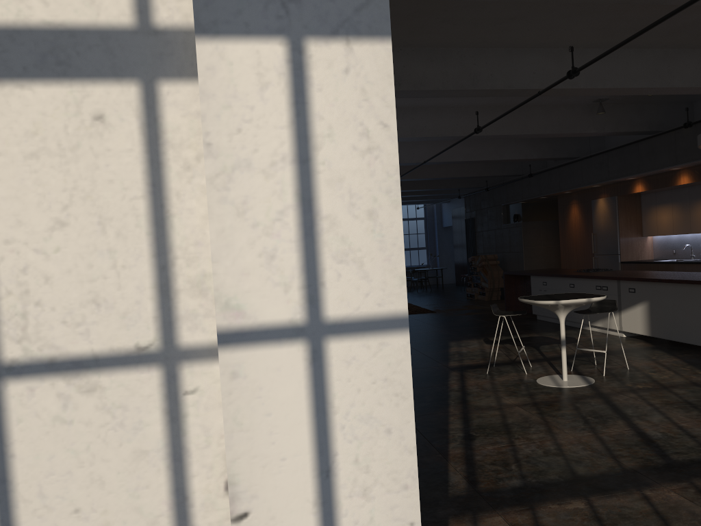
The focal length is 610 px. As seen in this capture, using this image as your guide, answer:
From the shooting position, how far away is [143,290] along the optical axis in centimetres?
133

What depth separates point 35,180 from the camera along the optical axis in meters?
1.28

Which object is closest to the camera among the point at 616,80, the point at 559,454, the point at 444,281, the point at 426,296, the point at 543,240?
the point at 559,454

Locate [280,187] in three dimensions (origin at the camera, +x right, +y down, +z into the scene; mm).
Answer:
(-198, -183, 1251)

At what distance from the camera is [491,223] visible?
18.4 m

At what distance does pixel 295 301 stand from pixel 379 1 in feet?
2.16

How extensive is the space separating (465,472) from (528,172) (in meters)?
13.8

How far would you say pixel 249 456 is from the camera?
125 cm

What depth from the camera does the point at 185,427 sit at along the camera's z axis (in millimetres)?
1357

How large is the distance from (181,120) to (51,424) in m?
0.72

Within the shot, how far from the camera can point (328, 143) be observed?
4.16 ft

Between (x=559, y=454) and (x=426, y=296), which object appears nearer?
(x=559, y=454)

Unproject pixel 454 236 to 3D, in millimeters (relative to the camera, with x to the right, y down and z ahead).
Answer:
(3232, -1630, 24942)

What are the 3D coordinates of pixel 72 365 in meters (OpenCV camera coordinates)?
(-0.65, 0.19, 1.31)

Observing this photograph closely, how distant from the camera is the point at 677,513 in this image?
3394 millimetres

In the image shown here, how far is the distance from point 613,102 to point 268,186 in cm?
1095

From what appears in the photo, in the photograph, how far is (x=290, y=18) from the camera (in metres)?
1.25

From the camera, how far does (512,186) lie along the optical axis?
55.1 feet

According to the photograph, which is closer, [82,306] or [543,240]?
[82,306]

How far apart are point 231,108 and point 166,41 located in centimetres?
26

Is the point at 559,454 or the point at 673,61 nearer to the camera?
the point at 559,454

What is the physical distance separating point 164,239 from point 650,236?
13312 mm

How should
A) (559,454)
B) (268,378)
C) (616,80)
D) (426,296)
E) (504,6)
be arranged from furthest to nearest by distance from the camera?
(426,296) → (616,80) → (504,6) → (559,454) → (268,378)
